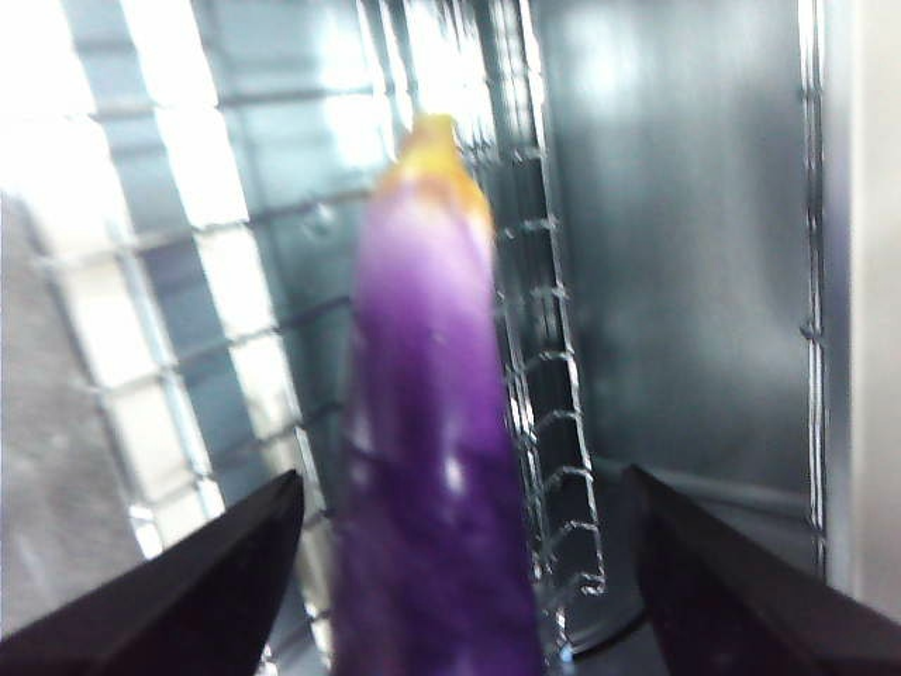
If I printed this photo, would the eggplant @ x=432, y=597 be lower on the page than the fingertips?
yes
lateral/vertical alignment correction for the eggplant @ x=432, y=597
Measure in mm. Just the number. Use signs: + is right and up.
(-7, -23)
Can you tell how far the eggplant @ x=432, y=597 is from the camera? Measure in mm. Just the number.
128
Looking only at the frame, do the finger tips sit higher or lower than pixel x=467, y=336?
lower
